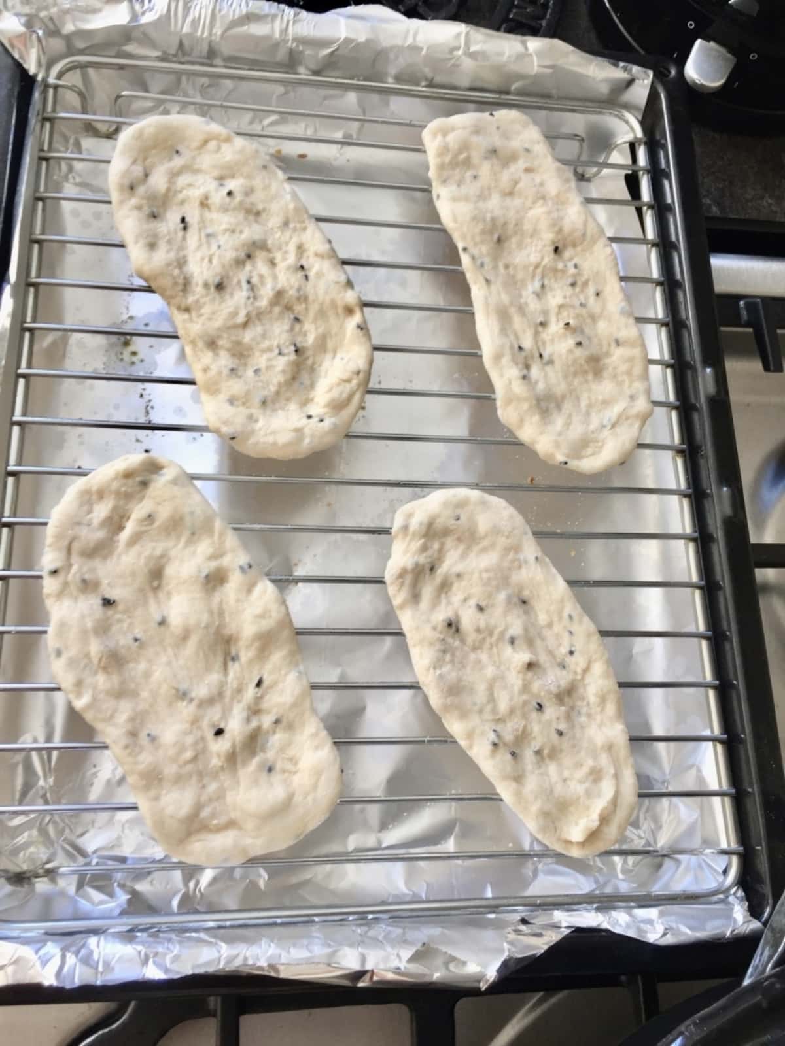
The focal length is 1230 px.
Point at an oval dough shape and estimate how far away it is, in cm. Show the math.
Pixel: (184, 664)
Edge pixels: (93, 473), (272, 850)
Size in pixels = sqrt((272 - 93)^2 + (850 - 473)^2) = 417 px
Real size: about 17.5 cm
Depth = focal length * real size / size in pixels = 1230 * 17.5 / 417 = 51.6 cm
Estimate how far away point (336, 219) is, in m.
0.608
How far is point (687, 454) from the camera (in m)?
0.597
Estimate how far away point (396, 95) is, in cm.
63.4
